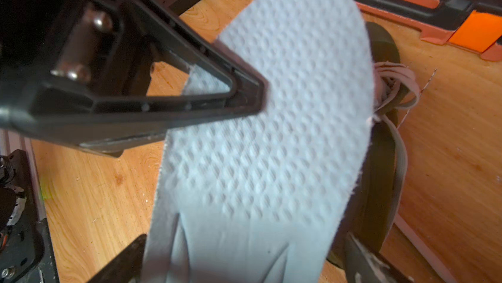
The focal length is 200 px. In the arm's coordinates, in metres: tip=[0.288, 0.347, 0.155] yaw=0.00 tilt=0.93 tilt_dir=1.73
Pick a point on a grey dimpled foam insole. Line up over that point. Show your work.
Grey dimpled foam insole: at (259, 177)
Where the gripper would land: (249, 243)
Error right in the image: about 0.009 m
Error up in the image: about 0.024 m
Image right, in the arm's axes = (cos(yaw), sin(yaw)) = (cos(0.00), sin(0.00)) = (1.000, 0.000)
Image up, in the arm's axes = (-sin(yaw), cos(yaw)) = (0.000, 1.000)
Move = error right * image right + error up * image up = 0.009 * (1.000, 0.000) + 0.024 * (0.000, 1.000) = (0.009, 0.024) m
Target = tip + move = (0.288, 0.347) + (0.009, 0.024) = (0.297, 0.371) m
Length of the move = sqrt(0.009^2 + 0.024^2) = 0.026 m
Lined up to begin with (within 0.02 m)? 0.026 >= 0.02, so no
